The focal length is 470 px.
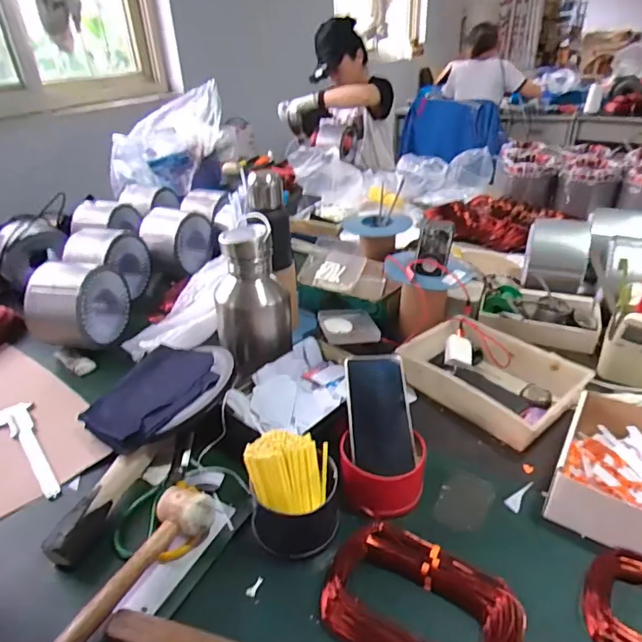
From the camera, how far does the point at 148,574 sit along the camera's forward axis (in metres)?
0.492

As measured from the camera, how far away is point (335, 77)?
2043mm

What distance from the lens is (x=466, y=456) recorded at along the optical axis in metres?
0.642

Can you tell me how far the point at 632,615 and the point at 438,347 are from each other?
0.429m

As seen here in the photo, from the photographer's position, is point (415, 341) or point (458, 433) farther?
point (415, 341)

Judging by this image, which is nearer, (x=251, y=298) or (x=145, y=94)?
(x=251, y=298)

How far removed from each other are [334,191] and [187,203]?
458mm

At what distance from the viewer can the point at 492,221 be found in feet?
4.130

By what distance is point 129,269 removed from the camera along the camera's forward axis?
103.8cm

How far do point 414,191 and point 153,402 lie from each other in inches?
47.88

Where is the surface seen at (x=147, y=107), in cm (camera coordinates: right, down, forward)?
(-88.6, -109.4, 240.9)

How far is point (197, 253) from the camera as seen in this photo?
112.6cm

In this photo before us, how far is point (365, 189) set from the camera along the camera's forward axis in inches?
58.43

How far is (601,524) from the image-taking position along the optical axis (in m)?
0.519

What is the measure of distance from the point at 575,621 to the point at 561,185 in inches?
47.62

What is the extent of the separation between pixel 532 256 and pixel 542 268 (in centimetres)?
3.2

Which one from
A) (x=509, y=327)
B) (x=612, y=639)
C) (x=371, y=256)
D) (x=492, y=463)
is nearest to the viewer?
(x=612, y=639)

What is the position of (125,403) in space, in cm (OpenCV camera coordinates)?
(-28.7, 12.1, 69.2)

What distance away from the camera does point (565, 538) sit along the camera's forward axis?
53.5cm

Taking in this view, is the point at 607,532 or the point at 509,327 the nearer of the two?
the point at 607,532

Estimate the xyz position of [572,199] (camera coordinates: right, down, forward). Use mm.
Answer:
(712, -343, 1331)

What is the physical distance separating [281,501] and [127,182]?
1352 millimetres

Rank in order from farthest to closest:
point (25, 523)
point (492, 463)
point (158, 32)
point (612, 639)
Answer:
point (158, 32) → point (492, 463) → point (25, 523) → point (612, 639)
